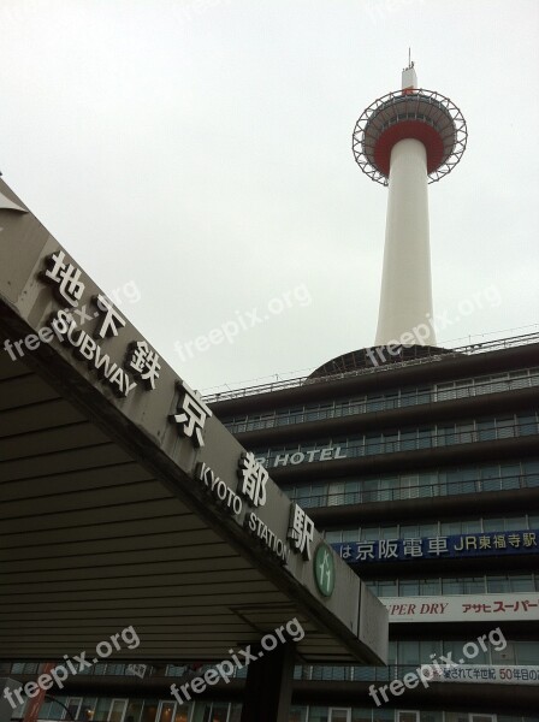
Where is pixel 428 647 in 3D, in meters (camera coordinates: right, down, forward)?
(6.81, 12.25, 27.73)

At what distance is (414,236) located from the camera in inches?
2356

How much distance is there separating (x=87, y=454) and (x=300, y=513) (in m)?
4.11

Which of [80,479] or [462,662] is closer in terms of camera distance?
[80,479]

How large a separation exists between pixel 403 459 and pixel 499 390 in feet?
21.3

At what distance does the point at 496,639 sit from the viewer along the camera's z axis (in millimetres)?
26531

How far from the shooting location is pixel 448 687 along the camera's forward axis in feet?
82.8

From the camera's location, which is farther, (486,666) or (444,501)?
(444,501)

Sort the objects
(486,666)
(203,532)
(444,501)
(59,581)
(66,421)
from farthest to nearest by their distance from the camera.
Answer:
(444,501), (486,666), (59,581), (203,532), (66,421)

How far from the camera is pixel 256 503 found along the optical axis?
31.1ft

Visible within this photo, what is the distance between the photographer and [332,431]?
3684 cm

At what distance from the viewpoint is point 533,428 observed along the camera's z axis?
3191 centimetres

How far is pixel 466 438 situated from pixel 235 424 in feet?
49.6

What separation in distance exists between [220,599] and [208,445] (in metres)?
3.94

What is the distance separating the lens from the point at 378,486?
33906 millimetres

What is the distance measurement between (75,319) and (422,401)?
31261mm

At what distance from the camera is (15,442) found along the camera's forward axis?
26.4 feet

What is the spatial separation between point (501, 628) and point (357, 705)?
6693mm

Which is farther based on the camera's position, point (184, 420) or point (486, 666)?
point (486, 666)

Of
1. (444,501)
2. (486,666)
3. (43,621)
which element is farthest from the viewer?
(444,501)

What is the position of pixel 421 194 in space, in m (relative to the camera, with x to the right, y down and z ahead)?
(14.72, -16.11, 62.81)

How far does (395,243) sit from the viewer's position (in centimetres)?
5981

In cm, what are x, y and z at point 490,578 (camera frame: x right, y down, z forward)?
(966, 950, 2841)
